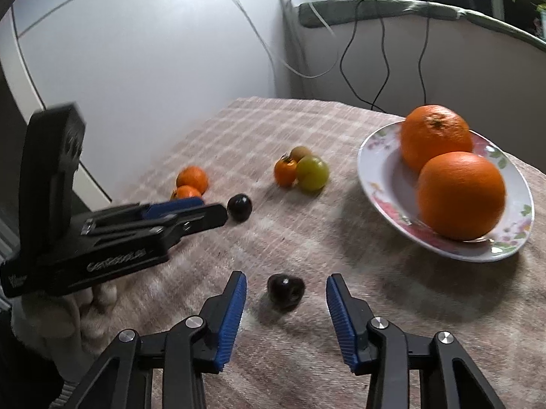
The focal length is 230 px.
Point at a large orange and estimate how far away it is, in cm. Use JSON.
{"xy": [460, 190], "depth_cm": 11.2}
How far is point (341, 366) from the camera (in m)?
0.12
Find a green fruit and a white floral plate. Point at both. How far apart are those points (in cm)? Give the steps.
Green fruit: pixel (312, 170), depth ~ 21.0 cm
White floral plate: pixel (387, 182), depth ~ 19.1 cm
Offset across the image ~ 6.7 cm
Depth offset = 21.0 - 19.1 = 1.9 cm
Total distance = sqrt(offset across the image**2 + depth offset**2) = sqrt(6.7**2 + 1.9**2) = 7.0 cm
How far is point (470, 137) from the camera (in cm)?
14.5
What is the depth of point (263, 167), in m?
0.27
